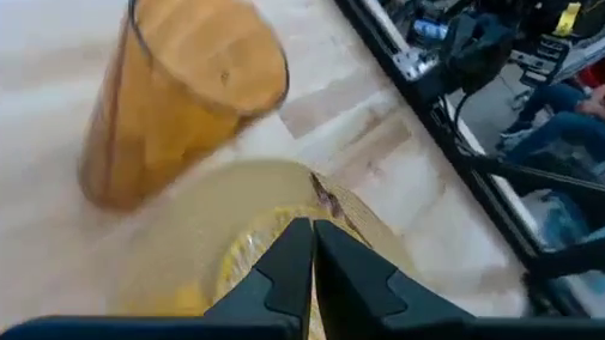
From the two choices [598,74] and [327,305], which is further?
[598,74]

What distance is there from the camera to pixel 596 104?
3.169 m

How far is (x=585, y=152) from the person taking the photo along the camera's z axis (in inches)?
125.09

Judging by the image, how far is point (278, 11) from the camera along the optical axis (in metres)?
0.560

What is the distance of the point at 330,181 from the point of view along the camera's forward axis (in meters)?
0.455

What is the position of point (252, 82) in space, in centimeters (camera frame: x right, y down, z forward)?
(-2.9, -5.0, 22.1)

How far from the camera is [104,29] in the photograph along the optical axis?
1.136ft

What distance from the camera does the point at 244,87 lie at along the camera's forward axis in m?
0.221

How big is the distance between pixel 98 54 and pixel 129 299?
0.706ft

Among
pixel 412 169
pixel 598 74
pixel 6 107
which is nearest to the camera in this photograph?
pixel 6 107

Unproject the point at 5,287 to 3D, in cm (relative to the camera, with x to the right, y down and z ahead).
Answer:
(-17.7, 7.0, 21.6)

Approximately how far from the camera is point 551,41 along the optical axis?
45.9 centimetres

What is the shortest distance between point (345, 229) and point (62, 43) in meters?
0.327

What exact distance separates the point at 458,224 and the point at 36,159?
569mm

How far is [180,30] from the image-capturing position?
0.713ft

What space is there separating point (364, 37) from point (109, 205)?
0.572m

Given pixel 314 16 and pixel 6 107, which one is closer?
pixel 6 107

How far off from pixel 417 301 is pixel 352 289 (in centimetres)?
1.1

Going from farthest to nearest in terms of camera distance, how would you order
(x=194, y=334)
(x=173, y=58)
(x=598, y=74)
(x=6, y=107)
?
(x=598, y=74) → (x=6, y=107) → (x=173, y=58) → (x=194, y=334)

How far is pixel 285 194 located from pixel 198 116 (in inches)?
9.21

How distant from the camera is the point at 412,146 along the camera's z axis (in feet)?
2.105

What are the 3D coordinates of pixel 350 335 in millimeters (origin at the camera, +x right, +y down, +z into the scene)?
(9, 31, 72)
